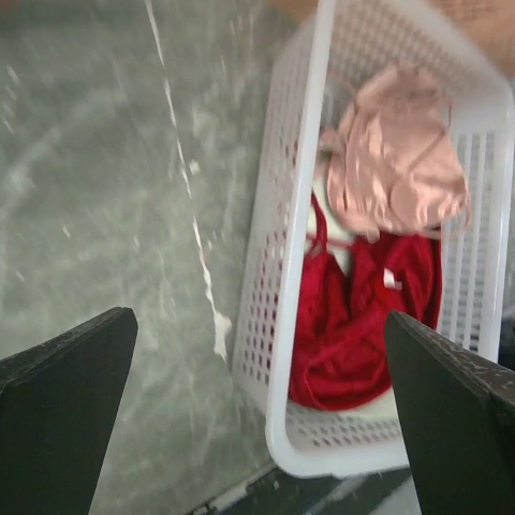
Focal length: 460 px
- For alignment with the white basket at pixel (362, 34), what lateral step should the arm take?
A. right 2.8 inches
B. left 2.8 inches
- A
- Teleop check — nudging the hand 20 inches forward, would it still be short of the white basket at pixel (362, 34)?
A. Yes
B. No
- B
